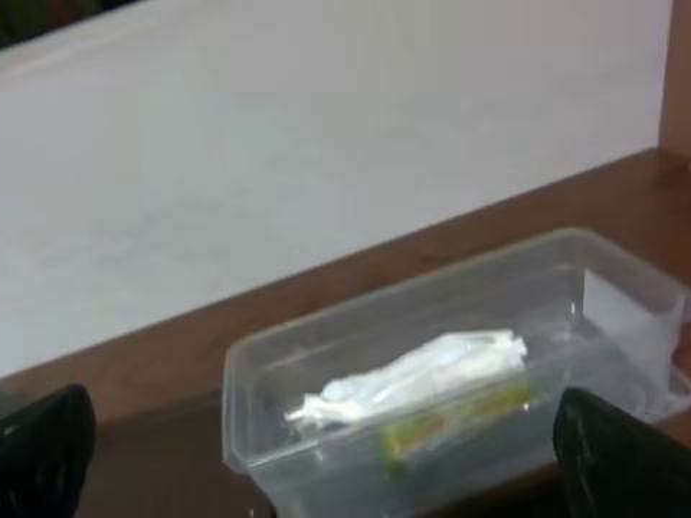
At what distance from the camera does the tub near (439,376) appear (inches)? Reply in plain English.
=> Approximately 15.9 inches.
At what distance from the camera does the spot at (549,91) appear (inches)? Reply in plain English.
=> Approximately 24.6 inches.
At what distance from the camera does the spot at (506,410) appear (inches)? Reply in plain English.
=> Approximately 14.3 inches.
